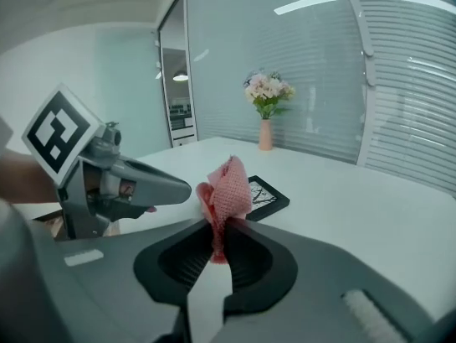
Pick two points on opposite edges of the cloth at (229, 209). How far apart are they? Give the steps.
Actual size ≈ 4.1 cm
Edges: (204, 215), (251, 205)
Size in the image = √((251 - 204)² + (215 - 205)²) = 48 px
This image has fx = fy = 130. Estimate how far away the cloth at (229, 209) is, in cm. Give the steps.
Distance = focal length · actual size / size in the image = 130 · 4.1 / 48 = 11.1 cm
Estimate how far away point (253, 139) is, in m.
0.667
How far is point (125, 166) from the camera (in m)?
0.119
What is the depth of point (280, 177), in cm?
31.3
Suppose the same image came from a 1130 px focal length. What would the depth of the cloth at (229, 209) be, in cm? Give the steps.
Distance = focal length · actual size / size in the image = 1130 · 4.1 / 48 = 96.5 cm
